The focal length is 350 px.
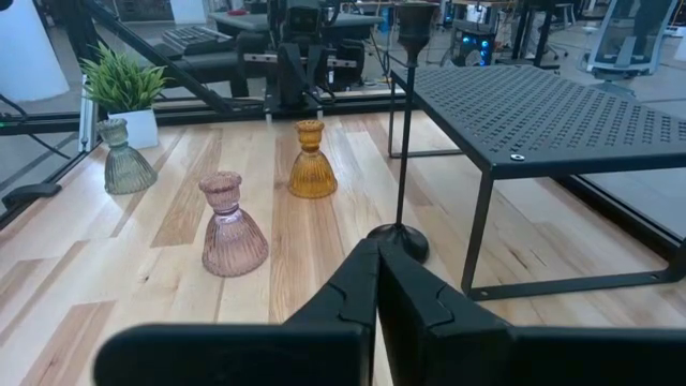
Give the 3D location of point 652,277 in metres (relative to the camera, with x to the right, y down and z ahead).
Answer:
(0.291, 0.078, 0.327)

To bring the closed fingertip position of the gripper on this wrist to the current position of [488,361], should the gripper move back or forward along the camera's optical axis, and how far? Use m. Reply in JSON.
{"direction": "back", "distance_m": 0.071}

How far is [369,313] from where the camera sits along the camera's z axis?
62 mm

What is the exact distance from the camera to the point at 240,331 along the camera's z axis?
0.04 m

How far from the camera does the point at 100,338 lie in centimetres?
28.0

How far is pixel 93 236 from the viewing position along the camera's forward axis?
1.291ft

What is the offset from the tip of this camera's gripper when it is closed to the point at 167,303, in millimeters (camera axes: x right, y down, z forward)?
(-168, 80, 201)

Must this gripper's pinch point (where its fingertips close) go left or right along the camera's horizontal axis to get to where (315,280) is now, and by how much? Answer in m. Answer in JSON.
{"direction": "left", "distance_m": 0.038}

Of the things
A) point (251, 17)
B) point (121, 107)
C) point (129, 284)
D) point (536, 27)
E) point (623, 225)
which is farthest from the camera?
point (536, 27)

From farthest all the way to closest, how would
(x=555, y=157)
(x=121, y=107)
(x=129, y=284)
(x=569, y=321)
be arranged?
(x=121, y=107) > (x=129, y=284) > (x=569, y=321) > (x=555, y=157)

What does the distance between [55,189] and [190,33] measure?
32.66 inches

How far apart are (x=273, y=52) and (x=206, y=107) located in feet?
0.88

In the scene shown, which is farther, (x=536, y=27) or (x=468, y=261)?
(x=536, y=27)

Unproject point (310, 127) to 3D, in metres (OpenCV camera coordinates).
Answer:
(-0.042, -0.084, 0.437)

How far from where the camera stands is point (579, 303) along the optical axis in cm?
30.5

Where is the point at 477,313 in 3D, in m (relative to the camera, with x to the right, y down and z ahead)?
(0.023, 0.021, 0.061)

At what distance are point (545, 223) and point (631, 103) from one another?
15.1 centimetres

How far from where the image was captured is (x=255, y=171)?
1.733ft

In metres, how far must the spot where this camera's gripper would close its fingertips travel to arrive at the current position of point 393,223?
0.27

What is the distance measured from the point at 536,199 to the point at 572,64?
3.93m

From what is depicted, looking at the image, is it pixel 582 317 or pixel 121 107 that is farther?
pixel 121 107

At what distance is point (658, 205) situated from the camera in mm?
397

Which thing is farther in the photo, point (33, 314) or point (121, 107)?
point (121, 107)

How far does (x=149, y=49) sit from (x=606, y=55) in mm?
3439

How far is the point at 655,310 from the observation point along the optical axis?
298mm

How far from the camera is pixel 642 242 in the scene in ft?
1.22

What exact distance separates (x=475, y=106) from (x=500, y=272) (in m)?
0.17
